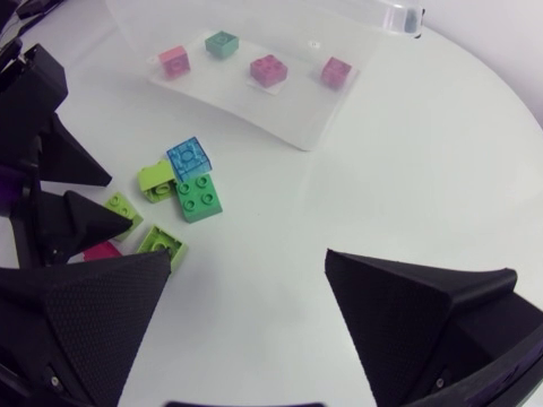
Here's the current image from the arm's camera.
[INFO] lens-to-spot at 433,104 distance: 0.30 m.
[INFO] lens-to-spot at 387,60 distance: 0.33 m.
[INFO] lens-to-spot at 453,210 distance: 0.24 m.
